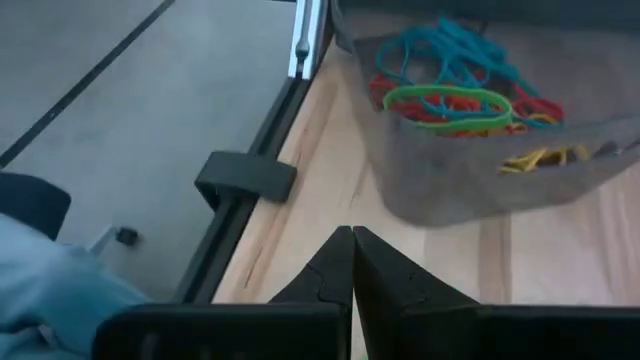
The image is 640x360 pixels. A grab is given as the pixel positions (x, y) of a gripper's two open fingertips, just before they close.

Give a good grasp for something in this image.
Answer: [[232, 210], [261, 147]]

